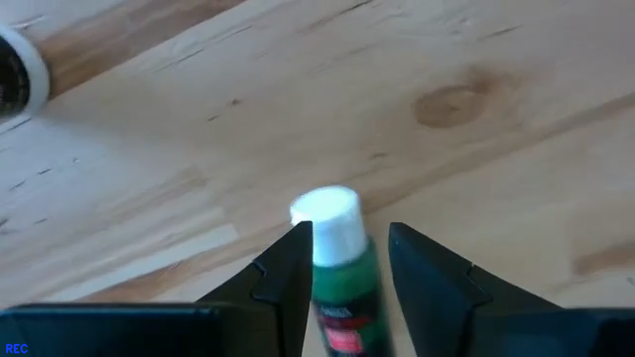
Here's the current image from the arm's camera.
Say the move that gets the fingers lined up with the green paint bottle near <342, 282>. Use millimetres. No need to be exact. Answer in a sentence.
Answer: 1 mm left and 26 mm down should do it.
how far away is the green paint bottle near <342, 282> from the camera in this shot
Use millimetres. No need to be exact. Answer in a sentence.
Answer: It's about 127 mm away.
